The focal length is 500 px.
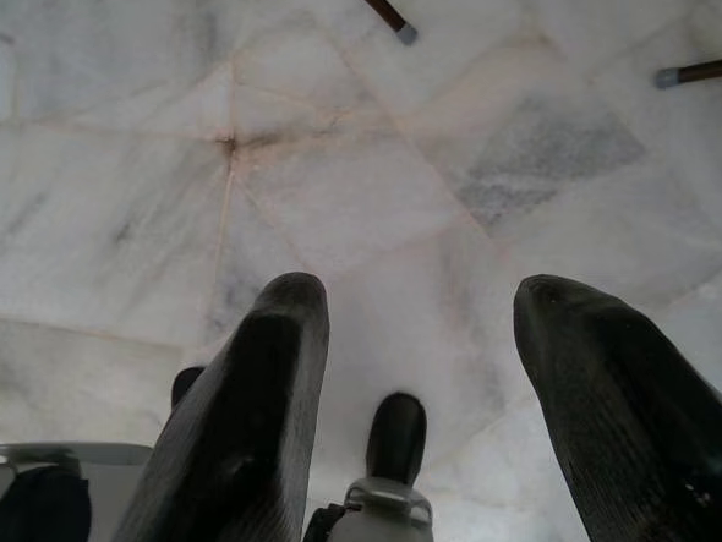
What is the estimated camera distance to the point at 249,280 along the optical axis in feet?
2.366

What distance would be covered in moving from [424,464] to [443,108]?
19.61 inches

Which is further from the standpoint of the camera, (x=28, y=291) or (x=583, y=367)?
(x=28, y=291)

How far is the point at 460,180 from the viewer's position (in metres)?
0.707

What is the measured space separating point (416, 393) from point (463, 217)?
25.0cm

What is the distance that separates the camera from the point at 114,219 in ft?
2.495

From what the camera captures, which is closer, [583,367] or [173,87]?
[583,367]

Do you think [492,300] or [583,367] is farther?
[492,300]

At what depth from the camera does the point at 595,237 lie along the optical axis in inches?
26.59

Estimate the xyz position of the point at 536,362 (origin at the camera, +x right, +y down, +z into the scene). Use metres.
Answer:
(0.033, 0.017, 0.095)

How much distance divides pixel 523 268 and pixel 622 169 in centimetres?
19.5

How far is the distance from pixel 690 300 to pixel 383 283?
400 millimetres

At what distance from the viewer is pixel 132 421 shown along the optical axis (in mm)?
711

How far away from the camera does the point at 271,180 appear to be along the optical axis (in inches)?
29.11

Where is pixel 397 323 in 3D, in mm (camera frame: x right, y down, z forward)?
(49, 72, 688)

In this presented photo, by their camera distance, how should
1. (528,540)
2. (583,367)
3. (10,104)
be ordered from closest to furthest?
(583,367), (528,540), (10,104)

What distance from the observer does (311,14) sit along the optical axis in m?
0.772

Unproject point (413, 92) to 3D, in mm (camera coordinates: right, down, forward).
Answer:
(77, -266, 735)

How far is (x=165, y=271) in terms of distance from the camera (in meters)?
0.737

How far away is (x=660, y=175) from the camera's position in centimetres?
68.0

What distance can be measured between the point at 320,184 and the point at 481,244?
248 millimetres

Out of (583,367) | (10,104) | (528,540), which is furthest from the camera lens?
(10,104)

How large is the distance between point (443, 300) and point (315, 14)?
1.609 ft
